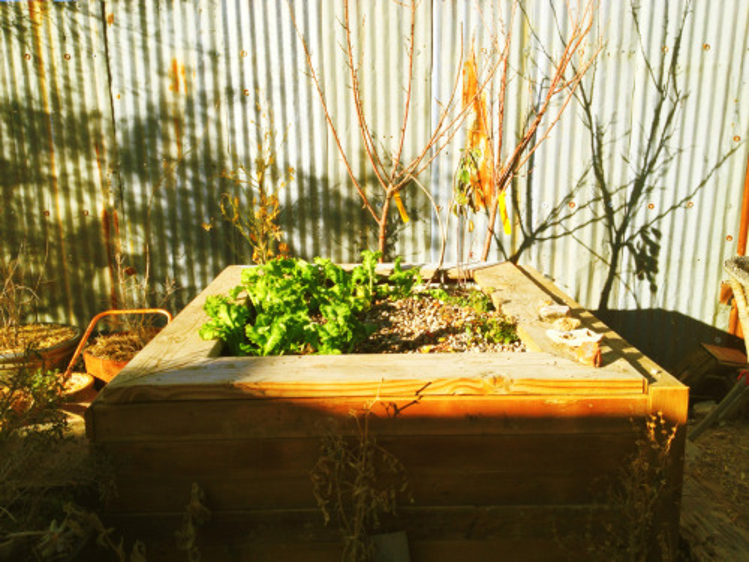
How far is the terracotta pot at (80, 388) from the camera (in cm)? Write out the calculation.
Opposite edges: (63, 386), (94, 386)
Physical span ≈ 20.8 cm
Apparent span = 94 − 63 = 31 px
Focal length ≈ 620 px
Depth = focal length × physical span ÷ apparent span = 620 × 20.8 ÷ 31 = 416.0 cm
